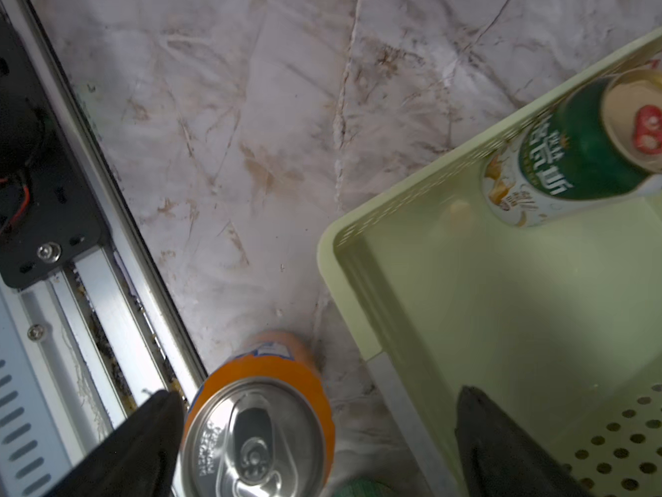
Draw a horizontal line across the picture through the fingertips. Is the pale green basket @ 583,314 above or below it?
above

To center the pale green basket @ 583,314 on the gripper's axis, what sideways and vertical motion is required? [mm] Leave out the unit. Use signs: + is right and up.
(206, -95)

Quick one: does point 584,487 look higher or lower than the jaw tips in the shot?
lower

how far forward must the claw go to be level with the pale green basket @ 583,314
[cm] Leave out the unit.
14.2

